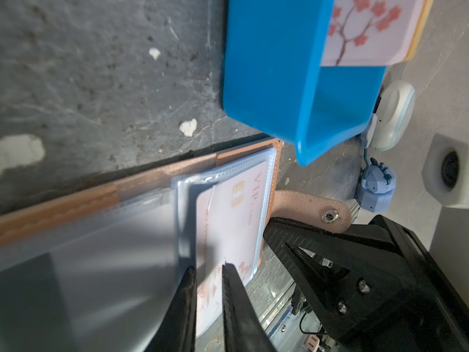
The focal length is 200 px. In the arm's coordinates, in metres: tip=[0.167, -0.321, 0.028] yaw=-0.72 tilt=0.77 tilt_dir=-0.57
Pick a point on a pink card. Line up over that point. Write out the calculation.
Pink card: pixel (230, 219)
Going straight down, the gripper lands at: (198, 268)
Offset right in the image ≈ 0.022 m
Offset up in the image ≈ 0.018 m
Image right, in the arm's axes = (cos(yaw), sin(yaw)) = (cos(-0.72), sin(-0.72)) = (0.752, -0.659)
Image up, in the arm's axes = (-sin(yaw), cos(yaw)) = (0.659, 0.752)
Move = offset right × image right + offset up × image up = 0.022 × (0.752, -0.659) + 0.018 × (0.659, 0.752) = (0.028, -0.001) m
Target = tip + move = (0.167, -0.321) + (0.028, -0.001) = (0.195, -0.322) m
Distance to move = √(0.028² + (-0.001)²) = 0.028 m
Lined up before moving (within 0.02 m)? 0.028 ≥ 0.02, so no
